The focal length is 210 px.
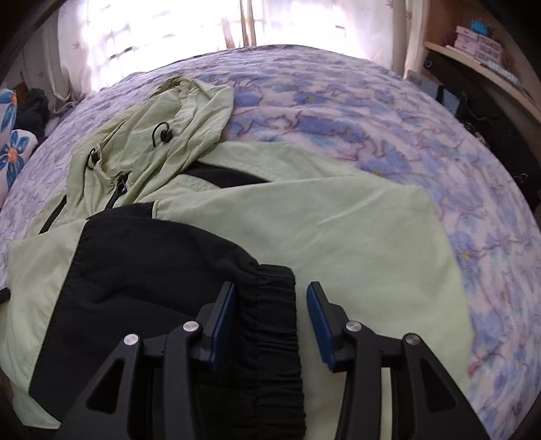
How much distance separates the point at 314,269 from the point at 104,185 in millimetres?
245

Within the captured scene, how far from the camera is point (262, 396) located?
8.1 cm

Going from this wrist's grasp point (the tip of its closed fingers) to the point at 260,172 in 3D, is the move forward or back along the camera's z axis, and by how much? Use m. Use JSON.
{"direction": "forward", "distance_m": 0.051}

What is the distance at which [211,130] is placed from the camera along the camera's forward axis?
197 millimetres

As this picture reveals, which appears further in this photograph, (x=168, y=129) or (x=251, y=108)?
(x=251, y=108)

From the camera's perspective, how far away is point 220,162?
0.188m

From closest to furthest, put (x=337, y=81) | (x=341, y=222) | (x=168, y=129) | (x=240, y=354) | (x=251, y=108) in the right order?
(x=240, y=354) → (x=341, y=222) → (x=168, y=129) → (x=251, y=108) → (x=337, y=81)

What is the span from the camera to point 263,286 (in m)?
0.116

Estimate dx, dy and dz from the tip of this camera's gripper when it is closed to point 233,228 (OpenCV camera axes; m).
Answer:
(-0.029, -0.039, 0.019)

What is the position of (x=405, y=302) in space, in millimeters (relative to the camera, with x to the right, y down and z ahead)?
(85, 44, 105)

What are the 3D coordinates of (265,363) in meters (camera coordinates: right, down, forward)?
(-0.003, 0.067, 0.092)

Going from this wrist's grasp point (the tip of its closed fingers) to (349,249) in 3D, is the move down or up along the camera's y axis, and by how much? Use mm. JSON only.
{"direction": "up", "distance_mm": 25}

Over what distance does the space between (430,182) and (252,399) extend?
271mm

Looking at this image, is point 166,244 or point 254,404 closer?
point 254,404

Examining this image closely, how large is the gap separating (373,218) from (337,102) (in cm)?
24.5

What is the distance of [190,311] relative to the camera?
0.108m

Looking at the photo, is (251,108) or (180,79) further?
(180,79)

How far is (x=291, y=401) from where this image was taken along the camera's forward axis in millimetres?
78

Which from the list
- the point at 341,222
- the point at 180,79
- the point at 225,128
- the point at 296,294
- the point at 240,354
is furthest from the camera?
the point at 180,79

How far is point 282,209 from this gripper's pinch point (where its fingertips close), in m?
0.061

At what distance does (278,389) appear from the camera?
8.3 cm

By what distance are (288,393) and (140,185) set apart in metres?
0.213

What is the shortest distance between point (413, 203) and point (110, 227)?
259 millimetres

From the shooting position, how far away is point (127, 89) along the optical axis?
46.6 cm

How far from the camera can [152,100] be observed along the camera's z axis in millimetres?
252

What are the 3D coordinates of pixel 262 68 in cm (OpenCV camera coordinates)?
(-2.3, -41.2, 39.7)
